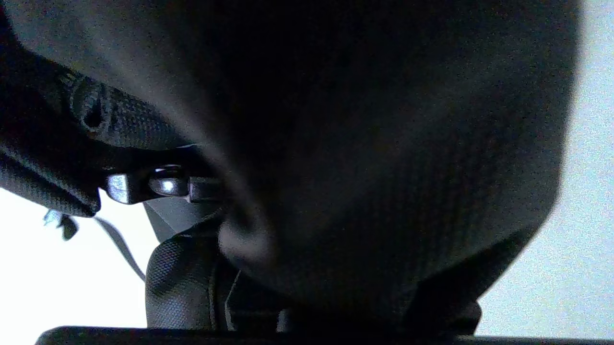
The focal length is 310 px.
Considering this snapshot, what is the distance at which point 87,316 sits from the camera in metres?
0.299

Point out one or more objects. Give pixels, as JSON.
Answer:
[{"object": "black bag", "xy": [384, 143]}]

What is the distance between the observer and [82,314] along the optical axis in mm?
295
